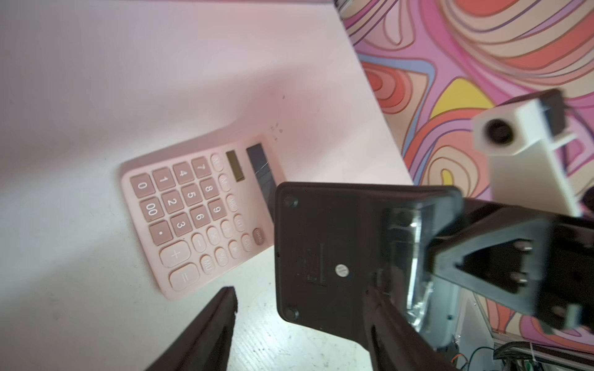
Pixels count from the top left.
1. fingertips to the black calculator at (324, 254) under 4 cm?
no
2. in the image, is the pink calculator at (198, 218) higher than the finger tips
yes
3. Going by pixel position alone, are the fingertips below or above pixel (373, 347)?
above
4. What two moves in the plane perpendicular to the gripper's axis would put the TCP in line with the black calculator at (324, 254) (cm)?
right: 2.2 cm / down: 3.7 cm
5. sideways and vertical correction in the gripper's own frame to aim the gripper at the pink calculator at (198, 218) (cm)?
left: 9.6 cm / down: 3.3 cm
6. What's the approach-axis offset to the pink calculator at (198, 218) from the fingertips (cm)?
10.4 cm
